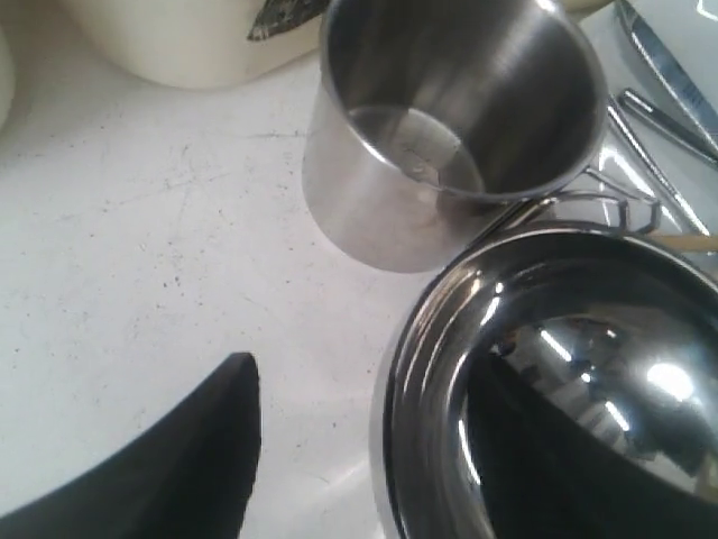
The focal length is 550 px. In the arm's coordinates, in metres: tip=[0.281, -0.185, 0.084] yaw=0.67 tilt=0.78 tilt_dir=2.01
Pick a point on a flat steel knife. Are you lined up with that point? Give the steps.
Flat steel knife: at (672, 69)
Spot straight below the gripper: (317, 420)
Offset right in the picture: about 0.158 m
Offset up in the picture: about 0.157 m
Picture right, in the arm's axes = (cos(yaw), sin(yaw)) = (cos(0.67), sin(0.67)) = (0.784, 0.621)
Picture up, in the arm's axes = (-sin(yaw), cos(yaw)) = (-0.621, 0.784)
Move = offset right * picture right + offset up * picture up = 0.158 * (0.784, 0.621) + 0.157 * (-0.621, 0.784) = (0.026, 0.221) m
New position = tip + move = (0.281, -0.185) + (0.026, 0.221) = (0.307, 0.036) m
Length of the move = sqrt(0.026^2 + 0.221^2) = 0.223 m
Lined up (within 0.02 m)? 0.223 >= 0.02, so no
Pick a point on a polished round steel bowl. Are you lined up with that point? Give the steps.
Polished round steel bowl: at (628, 337)
Spot straight below the gripper: (317, 420)
Offset right in the picture: about 0.081 m
Offset up in the picture: about 0.020 m
Picture right, in the arm's axes = (cos(yaw), sin(yaw)) = (cos(0.67), sin(0.67)) = (0.784, 0.621)
Picture up, in the arm's axes = (-sin(yaw), cos(yaw)) = (-0.621, 0.784)
Move = offset right * picture right + offset up * picture up = 0.081 * (0.784, 0.621) + 0.020 * (-0.621, 0.784) = (0.051, 0.066) m
New position = tip + move = (0.281, -0.185) + (0.051, 0.066) = (0.332, -0.119) m
Length of the move = sqrt(0.051^2 + 0.066^2) = 0.083 m
Lined up (within 0.02 m)? 0.083 >= 0.02, so no
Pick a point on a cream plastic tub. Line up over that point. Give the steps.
Cream plastic tub: at (181, 45)
Spot straight below the gripper: (317, 420)
Offset right in the picture: about -0.054 m
Offset up in the picture: about 0.115 m
Picture right, in the arm's axes = (cos(yaw), sin(yaw)) = (cos(0.67), sin(0.67)) = (0.784, 0.621)
Picture up, in the arm's axes = (-sin(yaw), cos(yaw)) = (-0.621, 0.784)
Move = offset right * picture right + offset up * picture up = -0.054 * (0.784, 0.621) + 0.115 * (-0.621, 0.784) = (-0.114, 0.057) m
New position = tip + move = (0.281, -0.185) + (-0.114, 0.057) = (0.167, -0.128) m
Length of the move = sqrt((-0.114)^2 + 0.057^2) = 0.127 m
Lined up already (within 0.02 m)? 0.127 >= 0.02, so no
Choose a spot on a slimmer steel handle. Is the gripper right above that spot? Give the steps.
Slimmer steel handle: at (663, 117)
Spot straight below the gripper: (317, 420)
Offset right in the picture: about 0.151 m
Offset up in the picture: about 0.133 m
Picture right, in the arm's axes = (cos(yaw), sin(yaw)) = (cos(0.67), sin(0.67)) = (0.784, 0.621)
Picture up, in the arm's axes = (-sin(yaw), cos(yaw)) = (-0.621, 0.784)
Move = offset right * picture right + offset up * picture up = 0.151 * (0.784, 0.621) + 0.133 * (-0.621, 0.784) = (0.036, 0.198) m
New position = tip + move = (0.281, -0.185) + (0.036, 0.198) = (0.317, 0.013) m
Length of the move = sqrt(0.036^2 + 0.198^2) = 0.201 m
Lined up (within 0.02 m)? 0.201 >= 0.02, so no
